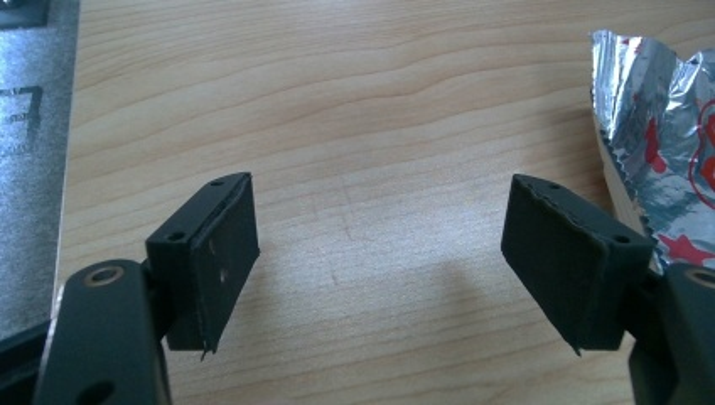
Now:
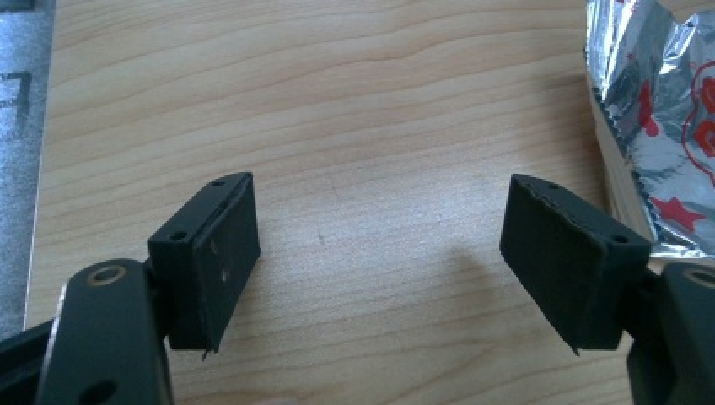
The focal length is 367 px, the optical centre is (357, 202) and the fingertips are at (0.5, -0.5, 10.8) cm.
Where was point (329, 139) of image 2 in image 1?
[339, 177]
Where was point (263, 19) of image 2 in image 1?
[276, 56]
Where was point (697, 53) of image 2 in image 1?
[702, 90]
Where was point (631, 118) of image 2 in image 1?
[638, 156]
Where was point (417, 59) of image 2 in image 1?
[426, 95]
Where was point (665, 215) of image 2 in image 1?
[674, 253]
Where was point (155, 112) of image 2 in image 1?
[172, 151]
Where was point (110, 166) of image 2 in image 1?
[129, 206]
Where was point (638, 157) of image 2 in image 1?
[645, 194]
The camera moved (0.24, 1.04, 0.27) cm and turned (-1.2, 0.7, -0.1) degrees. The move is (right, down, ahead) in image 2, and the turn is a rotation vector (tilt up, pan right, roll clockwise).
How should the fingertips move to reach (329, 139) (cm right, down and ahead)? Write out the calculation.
Match in image 1: (339, 177)
Lens distortion: small
Without the rotation = (339, 177) rotated by (1.2, -0.7, 0.1) degrees = (335, 169)
Disparity in y = 169 - 139 = 30 px
Pixels from centre = 169 - 202 = -33 px
Depth = (focal length × move down - pixels from centre × move ahead) / disparity = (367 × 1.04 - (-33) × 0.27) / 30 = (381.68 - (-8.91)) / 30 = 390.59 / 30 = 13.0 cm
Right of the camera = (x - centre x) × depth / focal length = (329 - 357) × 13.0 / 367 = -1.0 cm
Down from the camera = (y - centre y) × depth / focal length = (139 - 202) × 13.0 / 367 = -2.2 cm
Offset = (right, down, depth) - fingertips = (-1.0, -2.2, 13.0) - (0.5, -0.5, 10.8) = (-1.5, -1.7, 2.2) cm
Between the fingers? no
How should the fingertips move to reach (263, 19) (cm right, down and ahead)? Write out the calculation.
Match in image 1: (276, 56)
Lens distortion: small
Without the rotation = (276, 56) rotated by (1.2, -0.7, 0.1) degrees = (271, 46)
Disparity in y = 46 - 19 = 27 px
Pixels from centre = 46 - 202 = -156 px
Depth = (focal length × move down - pixels from centre × move ahead) / disparity = (367 × 1.04 - (-156) × 0.27) / 27 = (381.68 - (-42.12)) / 27 = 423.8 / 27 = 15.7 cm
Right of the camera = (x - centre x) × depth / focal length = (263 - 357) × 15.7 / 367 = -4.0 cm
Down from the camera = (y - centre y) × depth / focal length = (19 - 202) × 15.7 / 367 = -7.8 cm
Offset = (right, down, depth) - fingertips = (-4.0, -7.8, 15.7) - (0.5, -0.5, 10.8) = (-4.5, -7.3, 4.9) cm
Between the fingers? no
